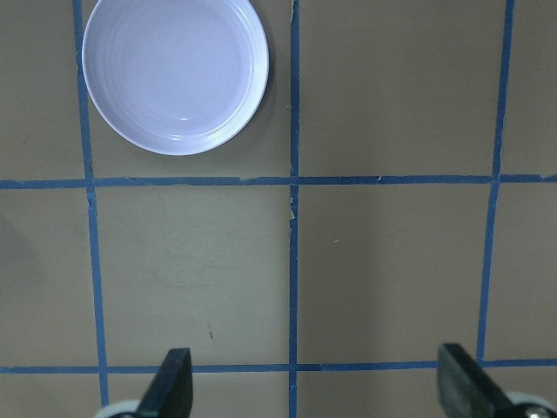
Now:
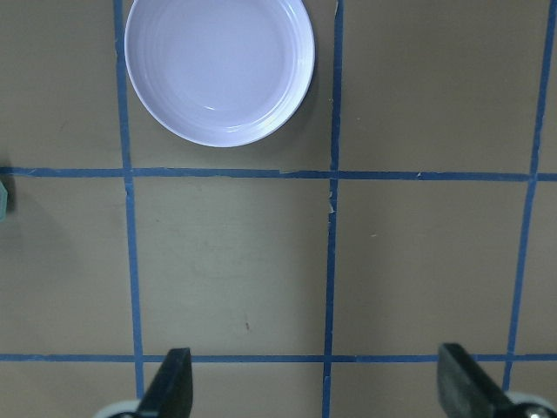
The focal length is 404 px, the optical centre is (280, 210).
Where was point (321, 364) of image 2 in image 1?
[286, 373]
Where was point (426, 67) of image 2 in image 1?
[382, 73]
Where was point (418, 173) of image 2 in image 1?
[378, 177]
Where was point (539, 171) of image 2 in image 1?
[501, 172]
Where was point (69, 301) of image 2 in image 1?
[33, 312]
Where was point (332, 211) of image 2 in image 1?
[292, 217]
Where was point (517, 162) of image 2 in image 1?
[479, 164]
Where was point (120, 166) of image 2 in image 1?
[82, 177]
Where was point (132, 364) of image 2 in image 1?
[97, 375]
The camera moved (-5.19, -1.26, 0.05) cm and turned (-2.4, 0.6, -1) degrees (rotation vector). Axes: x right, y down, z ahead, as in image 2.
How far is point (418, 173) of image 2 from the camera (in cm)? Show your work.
Same point in image 1: (378, 177)
Lens distortion: small
Corrected for the turn = (378, 177) rotated by (2.4, -0.6, 1) degrees = (375, 162)
Parallax in x = 375 - 418 = -43 px
Pixels from centre = 375 - 280 = 95 px
Depth = (focal length * move right - pixels from centre * move ahead) / parallax = (404 * (-5.19) - 95 * 0.05) / (-43) = (-2096.76 - 4.75) / (-43) = -2101.51 / (-43) = 48.9 cm
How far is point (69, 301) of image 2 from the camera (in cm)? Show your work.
Same point in image 1: (33, 312)
Lens distortion: small
Corrected for the turn = (33, 312) rotated by (2.4, -0.6, 1) degrees = (28, 290)
Parallax in x = 28 - 69 = -41 px
Pixels from centre = 28 - 280 = -252 px
Depth = (focal length * move right - pixels from centre * move ahead) / parallax = (404 * (-5.19) - (-252) * 0.05) / (-41) = (-2096.76 - (-12.6)) / (-41) = -2084.16 / (-41) = 50.8 cm
